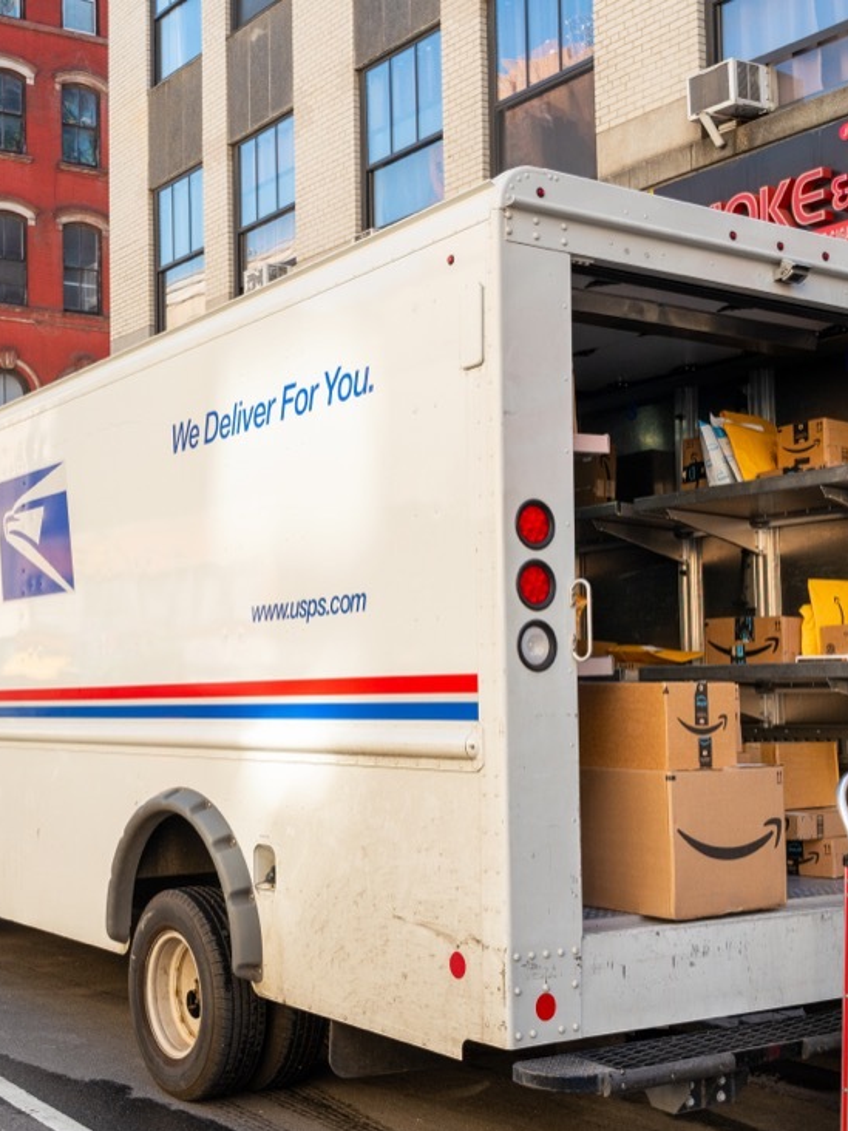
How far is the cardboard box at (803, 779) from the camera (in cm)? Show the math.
Edge pixels: (760, 761), (839, 762)
Physical size ≈ 30.0 cm
Size in the image = sqrt((839 - 760)^2 + (762 - 761)^2) = 79 px
Focal length ≈ 1550 px
Distance from the camera = focal length * physical size / size in the image = 1550 * 30.0 / 79 = 588.6 cm
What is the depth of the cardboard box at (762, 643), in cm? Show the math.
Edge pixels: (704, 640), (800, 640)
Physical size ≈ 39.7 cm
Size in the image = 800 - 704 = 96 px
Distance from the camera = focal length * physical size / size in the image = 1550 * 39.7 / 96 = 641.0 cm
